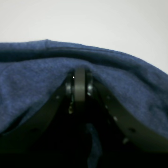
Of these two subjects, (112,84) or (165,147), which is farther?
(112,84)

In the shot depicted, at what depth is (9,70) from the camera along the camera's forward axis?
4.58 inches

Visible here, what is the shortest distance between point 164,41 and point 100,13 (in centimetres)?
7.3

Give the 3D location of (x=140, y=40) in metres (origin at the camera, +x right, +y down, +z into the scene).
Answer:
(0.058, -0.044, 0.128)

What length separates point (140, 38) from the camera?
0.129 m

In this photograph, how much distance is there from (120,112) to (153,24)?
0.112m

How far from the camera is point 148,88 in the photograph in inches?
4.70

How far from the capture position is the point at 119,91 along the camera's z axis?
0.378ft

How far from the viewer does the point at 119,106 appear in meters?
0.074

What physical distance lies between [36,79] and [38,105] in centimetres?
2.3

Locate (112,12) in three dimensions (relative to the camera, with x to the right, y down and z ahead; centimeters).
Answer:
(2.9, -7.3, 12.9)

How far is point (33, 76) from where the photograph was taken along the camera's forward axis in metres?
0.117

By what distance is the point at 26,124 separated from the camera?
0.062 meters

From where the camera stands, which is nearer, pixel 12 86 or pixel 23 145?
pixel 23 145

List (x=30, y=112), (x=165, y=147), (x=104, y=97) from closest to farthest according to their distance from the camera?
(x=165, y=147) < (x=104, y=97) < (x=30, y=112)

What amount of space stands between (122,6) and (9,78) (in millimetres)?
130

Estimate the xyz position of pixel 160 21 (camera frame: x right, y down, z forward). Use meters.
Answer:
(0.081, -0.067, 0.132)

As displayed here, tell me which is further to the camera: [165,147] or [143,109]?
[143,109]

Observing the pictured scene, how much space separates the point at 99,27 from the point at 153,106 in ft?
0.306

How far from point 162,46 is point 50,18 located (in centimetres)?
11.8

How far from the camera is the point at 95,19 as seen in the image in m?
0.128

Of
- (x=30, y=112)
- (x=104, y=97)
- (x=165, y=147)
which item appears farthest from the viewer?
(x=30, y=112)

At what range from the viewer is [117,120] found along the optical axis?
64mm
